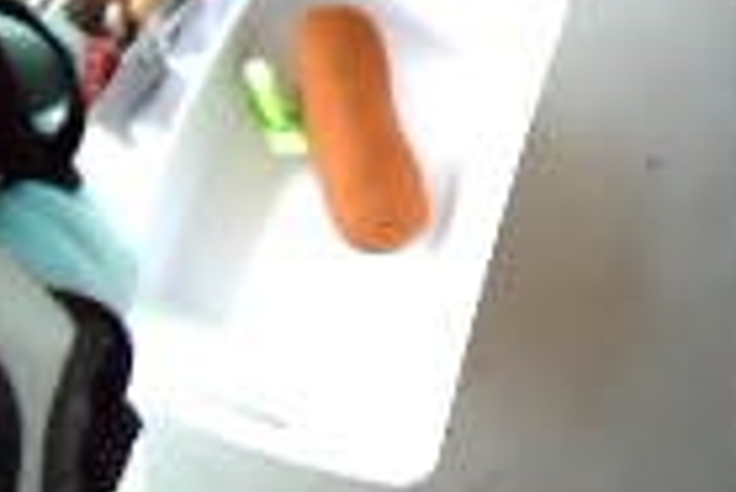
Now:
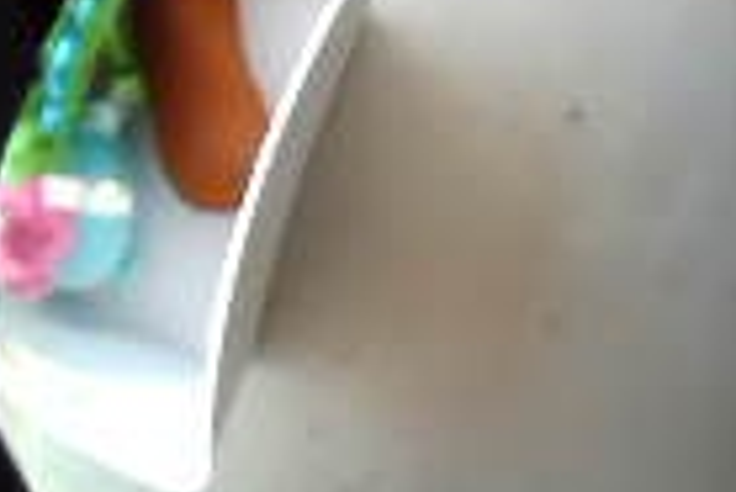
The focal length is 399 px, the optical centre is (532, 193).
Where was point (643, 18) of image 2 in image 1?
[702, 76]
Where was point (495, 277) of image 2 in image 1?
[593, 304]
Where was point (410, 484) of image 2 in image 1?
[518, 487]
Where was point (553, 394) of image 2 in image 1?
[639, 403]
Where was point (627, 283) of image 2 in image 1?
[698, 306]
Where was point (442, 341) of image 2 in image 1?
[551, 359]
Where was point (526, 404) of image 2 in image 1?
[618, 413]
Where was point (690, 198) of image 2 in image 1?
out of view
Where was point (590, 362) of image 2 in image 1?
[669, 375]
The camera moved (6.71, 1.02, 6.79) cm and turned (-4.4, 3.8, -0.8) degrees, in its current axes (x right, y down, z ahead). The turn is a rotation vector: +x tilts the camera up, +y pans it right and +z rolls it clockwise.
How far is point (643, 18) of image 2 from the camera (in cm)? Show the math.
In image 1: (702, 76)
Lens distortion: too large to triangulate
Depth by eye ≈ 42.4 cm
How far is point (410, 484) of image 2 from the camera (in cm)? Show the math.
In image 1: (518, 487)
Lens distortion: too large to triangulate
Depth by eye ≈ 29.8 cm
